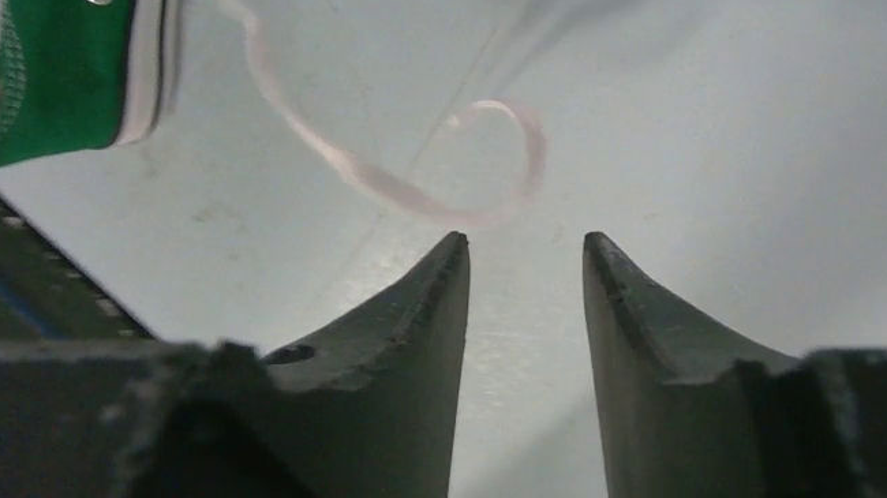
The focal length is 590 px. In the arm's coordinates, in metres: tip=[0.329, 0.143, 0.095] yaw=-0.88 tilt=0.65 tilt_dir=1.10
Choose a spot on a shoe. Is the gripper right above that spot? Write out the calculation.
Shoe: pixel (81, 89)
Spot straight below the gripper: (592, 155)
Error right in the image ≈ -0.209 m
Error up in the image ≈ 0.027 m
Image right, in the arm's axes = (cos(yaw), sin(yaw)) = (cos(-0.88), sin(-0.88)) = (0.637, -0.771)
Image up, in the arm's axes = (-sin(yaw), cos(yaw)) = (0.771, 0.637)
Move = error right * image right + error up * image up = -0.209 * (0.637, -0.771) + 0.027 * (0.771, 0.637) = (-0.112, 0.178) m
Goal = tip + move = (0.329, 0.143) + (-0.112, 0.178) = (0.217, 0.321) m
Length of the move = sqrt((-0.112)^2 + 0.178^2) = 0.210 m
Lined up (within 0.02 m)? 0.210 >= 0.02, so no
